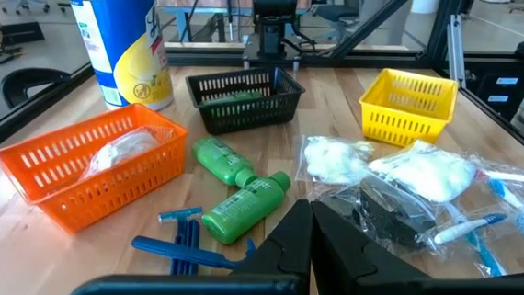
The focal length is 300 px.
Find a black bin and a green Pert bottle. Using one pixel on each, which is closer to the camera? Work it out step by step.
Black bin: at (232, 116), depth ~ 41.8 cm
Green Pert bottle: at (255, 201), depth ~ 29.0 cm
Comparison: 29.0 < 41.8
Closer to the camera: green Pert bottle
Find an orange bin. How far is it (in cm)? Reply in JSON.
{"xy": [44, 162], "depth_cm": 31.9}
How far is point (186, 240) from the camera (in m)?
0.270
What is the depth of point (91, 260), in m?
0.260
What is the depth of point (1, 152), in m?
0.288
